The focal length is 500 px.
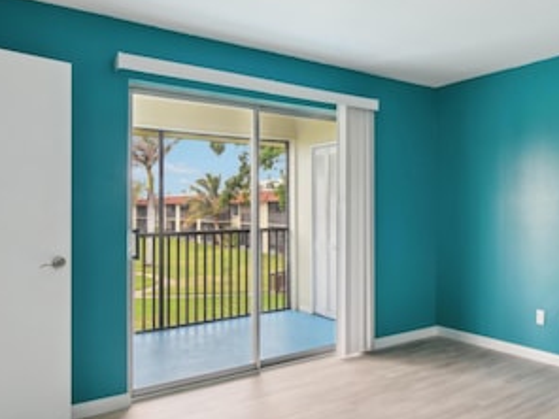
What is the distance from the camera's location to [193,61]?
12.3 ft

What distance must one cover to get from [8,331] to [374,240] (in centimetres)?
283

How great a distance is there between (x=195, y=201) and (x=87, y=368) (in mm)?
2514

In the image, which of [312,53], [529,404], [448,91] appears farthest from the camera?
[448,91]

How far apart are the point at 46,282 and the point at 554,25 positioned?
357cm

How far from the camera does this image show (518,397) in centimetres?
313

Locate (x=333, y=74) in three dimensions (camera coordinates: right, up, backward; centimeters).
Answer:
(50, 117, -437)

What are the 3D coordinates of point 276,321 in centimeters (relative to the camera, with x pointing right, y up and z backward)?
(2, -129, -577)

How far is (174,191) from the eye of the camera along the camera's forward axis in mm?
5452

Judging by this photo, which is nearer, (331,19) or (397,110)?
(331,19)

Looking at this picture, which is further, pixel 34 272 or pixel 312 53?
pixel 312 53

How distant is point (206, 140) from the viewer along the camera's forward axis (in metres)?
5.50

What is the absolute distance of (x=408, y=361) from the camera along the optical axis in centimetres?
407

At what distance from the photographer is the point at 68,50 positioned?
3403 mm

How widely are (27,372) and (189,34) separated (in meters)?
2.38

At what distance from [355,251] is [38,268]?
241 cm

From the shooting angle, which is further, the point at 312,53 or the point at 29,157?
the point at 312,53

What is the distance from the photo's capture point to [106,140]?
348 cm

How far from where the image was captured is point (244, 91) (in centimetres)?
396

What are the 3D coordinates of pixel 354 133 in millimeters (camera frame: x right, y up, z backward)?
(695, 679, -4422)

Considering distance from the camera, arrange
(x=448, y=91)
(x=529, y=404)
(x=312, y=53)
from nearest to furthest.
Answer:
(x=529, y=404) < (x=312, y=53) < (x=448, y=91)

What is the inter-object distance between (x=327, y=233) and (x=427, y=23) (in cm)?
300

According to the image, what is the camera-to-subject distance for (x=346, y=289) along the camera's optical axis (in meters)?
4.35
